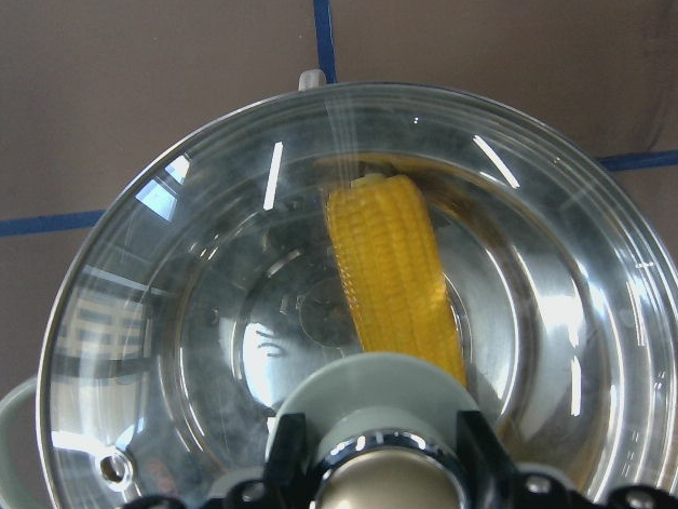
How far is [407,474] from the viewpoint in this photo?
12.4 cm

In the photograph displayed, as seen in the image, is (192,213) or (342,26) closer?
(192,213)

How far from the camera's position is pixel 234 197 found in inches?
7.90

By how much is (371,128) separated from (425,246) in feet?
0.204

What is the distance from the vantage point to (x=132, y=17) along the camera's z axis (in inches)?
11.73

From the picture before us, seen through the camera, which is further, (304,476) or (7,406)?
(7,406)

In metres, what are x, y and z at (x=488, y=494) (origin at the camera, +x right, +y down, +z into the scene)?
(0.037, 0.059, 0.123)

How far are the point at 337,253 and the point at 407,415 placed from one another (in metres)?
0.106

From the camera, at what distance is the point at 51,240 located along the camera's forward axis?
0.310m

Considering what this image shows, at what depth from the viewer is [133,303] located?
193 millimetres

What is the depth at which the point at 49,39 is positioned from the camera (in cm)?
29.7

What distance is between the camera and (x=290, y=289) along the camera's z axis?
26.2 centimetres

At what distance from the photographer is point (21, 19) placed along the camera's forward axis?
295 millimetres

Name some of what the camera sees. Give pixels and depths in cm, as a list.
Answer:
- knob [390, 481]: 12.4 cm

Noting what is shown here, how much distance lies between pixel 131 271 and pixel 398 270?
11.0 centimetres

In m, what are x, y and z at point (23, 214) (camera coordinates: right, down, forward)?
(-0.194, -0.025, 0.308)

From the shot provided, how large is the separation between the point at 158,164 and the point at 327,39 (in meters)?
0.171

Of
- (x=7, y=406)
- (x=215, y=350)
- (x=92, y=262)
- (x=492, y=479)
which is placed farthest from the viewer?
(x=215, y=350)
